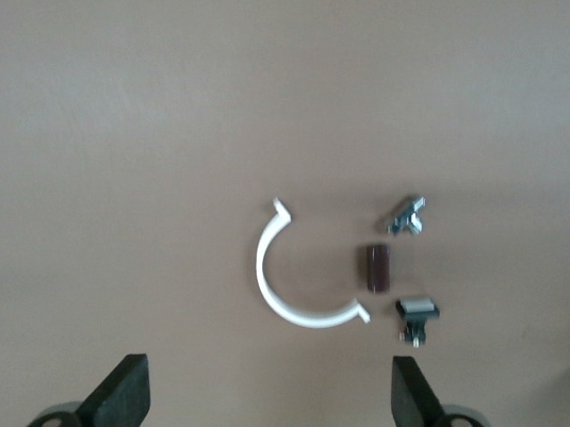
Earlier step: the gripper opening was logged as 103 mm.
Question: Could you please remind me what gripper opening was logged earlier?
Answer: It was 103 mm.

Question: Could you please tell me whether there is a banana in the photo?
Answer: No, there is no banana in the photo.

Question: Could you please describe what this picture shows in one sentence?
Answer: A few small objects, including a curved white strip, a dark brown cylinder and two small pieces with shiny metallic parts, lie on a plain greyish-beige surface, with two black gripper fingers at the bottom edge.

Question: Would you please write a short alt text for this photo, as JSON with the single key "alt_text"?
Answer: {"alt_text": "Small objects on a plain surface, seen from above a robot gripper"}

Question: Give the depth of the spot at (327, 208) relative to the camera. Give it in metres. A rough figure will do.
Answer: The depth is 0.54 meters.

